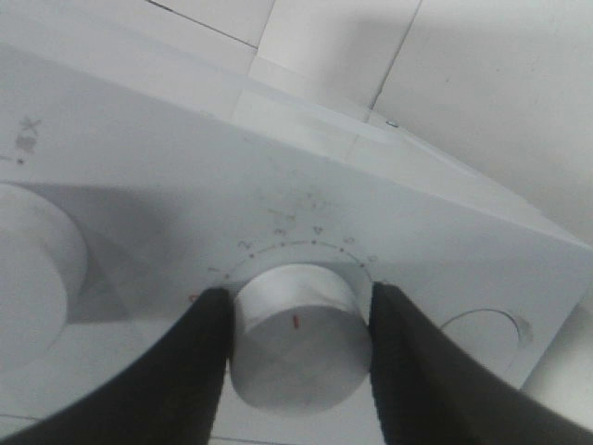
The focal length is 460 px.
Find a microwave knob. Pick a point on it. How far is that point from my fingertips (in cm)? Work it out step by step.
Where the fingertips would meet: at (297, 325), depth ≈ 12.0 cm
Microwave knob: at (296, 357), depth ≈ 11.3 cm
Ahead = object depth - fingertip depth = 11.3 - 12.0 = -0.7 cm
Right of the fingertips ≈ 0.0 cm
Down from the fingertips ≈ 0.6 cm
Straight-line distance = √(ahead² + right² + down²) = √((-0.7)² + 0.0² + 0.6²) = 0.9 cm
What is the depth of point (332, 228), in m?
0.122
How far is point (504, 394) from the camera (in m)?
0.073
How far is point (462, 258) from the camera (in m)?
0.135
